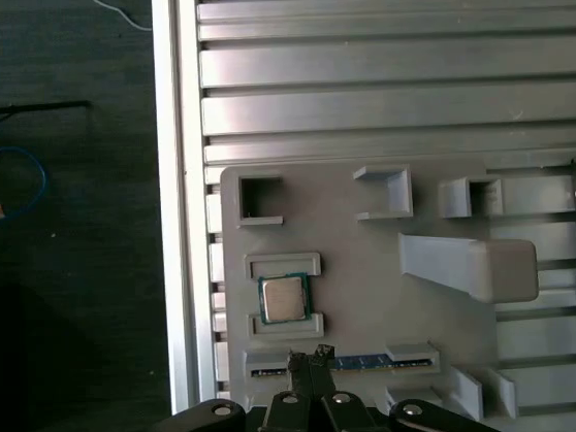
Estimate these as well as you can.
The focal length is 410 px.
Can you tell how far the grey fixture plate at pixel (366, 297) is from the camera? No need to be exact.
33 centimetres.
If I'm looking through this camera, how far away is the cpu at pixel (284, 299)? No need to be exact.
31 centimetres.
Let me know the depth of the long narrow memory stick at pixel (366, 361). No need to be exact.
32 centimetres.
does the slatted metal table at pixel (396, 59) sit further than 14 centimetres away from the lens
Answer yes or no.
Yes.
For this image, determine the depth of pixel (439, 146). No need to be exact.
34 centimetres.
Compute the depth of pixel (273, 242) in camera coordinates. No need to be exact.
33 centimetres.
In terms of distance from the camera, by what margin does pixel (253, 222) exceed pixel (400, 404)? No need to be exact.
18 centimetres.
